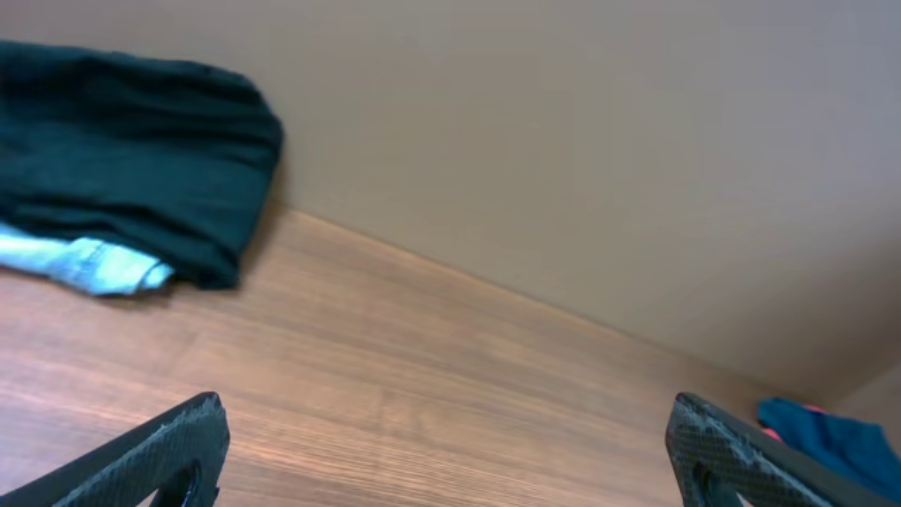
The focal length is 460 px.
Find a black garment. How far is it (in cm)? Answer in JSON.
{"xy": [142, 135], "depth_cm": 46.0}
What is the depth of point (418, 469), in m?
0.355
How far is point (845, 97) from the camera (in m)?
0.577
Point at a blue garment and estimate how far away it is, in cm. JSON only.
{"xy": [99, 266], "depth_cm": 35.0}
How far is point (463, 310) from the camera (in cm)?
59.4
